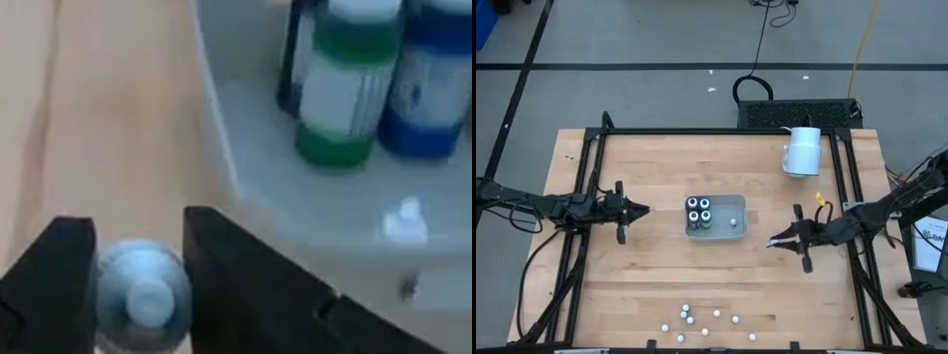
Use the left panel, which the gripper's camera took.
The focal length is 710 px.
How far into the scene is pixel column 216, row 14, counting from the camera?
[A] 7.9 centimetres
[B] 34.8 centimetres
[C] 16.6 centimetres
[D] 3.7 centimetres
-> B
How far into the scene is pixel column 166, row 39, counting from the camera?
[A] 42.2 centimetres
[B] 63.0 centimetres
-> A
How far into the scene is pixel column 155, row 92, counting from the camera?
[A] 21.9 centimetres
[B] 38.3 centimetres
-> B
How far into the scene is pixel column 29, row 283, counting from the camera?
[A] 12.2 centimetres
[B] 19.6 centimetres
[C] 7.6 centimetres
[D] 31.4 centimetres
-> C
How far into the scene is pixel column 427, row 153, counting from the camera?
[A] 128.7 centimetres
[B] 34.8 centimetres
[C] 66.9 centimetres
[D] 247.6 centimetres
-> B
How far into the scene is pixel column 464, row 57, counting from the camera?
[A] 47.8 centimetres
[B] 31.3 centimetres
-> B
